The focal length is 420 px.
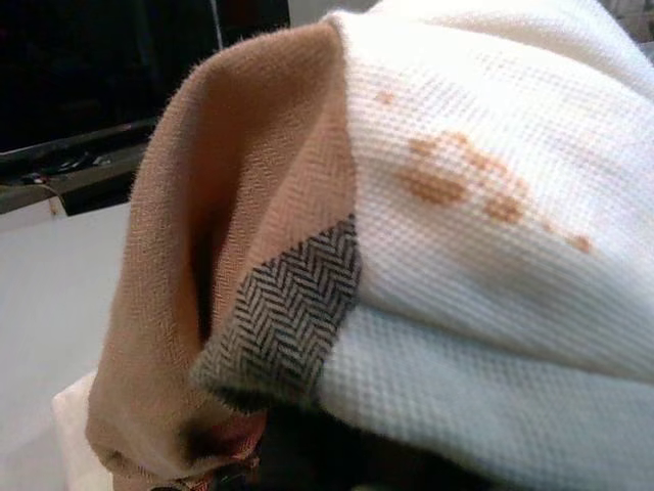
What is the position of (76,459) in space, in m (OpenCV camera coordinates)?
(-0.141, 0.117, 0.231)

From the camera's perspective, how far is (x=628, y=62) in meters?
0.066

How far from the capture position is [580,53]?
65 mm

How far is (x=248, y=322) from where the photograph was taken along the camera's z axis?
0.056 m

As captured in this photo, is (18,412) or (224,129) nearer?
(224,129)

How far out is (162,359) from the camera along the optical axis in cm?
7.4

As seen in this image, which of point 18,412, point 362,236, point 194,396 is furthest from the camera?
point 18,412

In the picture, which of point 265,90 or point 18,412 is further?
point 18,412

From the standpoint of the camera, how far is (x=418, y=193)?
5.3 cm

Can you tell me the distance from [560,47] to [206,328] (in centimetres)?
7.4

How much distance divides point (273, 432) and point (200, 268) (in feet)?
0.099

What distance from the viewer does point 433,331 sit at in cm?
5.4

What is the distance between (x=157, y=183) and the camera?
0.214 feet

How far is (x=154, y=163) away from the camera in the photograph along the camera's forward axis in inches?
2.56

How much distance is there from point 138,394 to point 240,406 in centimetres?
3.0

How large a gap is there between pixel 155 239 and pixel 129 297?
0.013 m

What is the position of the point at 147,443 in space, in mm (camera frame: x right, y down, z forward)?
(-39, 42, 89)

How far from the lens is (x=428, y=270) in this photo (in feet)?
0.173

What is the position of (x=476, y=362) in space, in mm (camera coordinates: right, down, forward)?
(19, 15, 55)

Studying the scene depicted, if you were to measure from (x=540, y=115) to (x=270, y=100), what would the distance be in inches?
1.54

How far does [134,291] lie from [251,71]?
4.1 cm

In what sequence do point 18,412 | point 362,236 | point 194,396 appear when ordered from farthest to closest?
point 18,412 → point 194,396 → point 362,236
